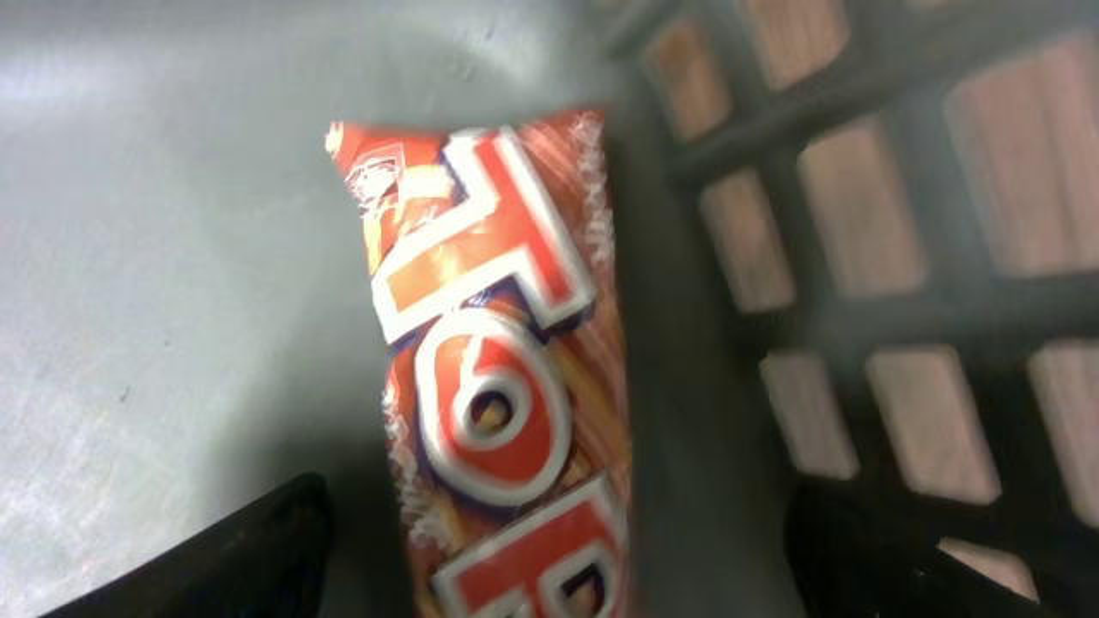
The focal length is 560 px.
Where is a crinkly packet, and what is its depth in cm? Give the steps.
Location: (483, 199)
Edges: (387, 378), (621, 357)
Span in pixels = √((621 - 387)² + (378 - 357)²) = 235 px
Physical span ≈ 3.9 cm
Distance from the camera = focal length × physical span / span in pixels = 560 × 3.9 / 235 = 9.3 cm
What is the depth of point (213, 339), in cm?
9.2
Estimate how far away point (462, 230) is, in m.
0.088
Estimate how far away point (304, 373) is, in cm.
9.7
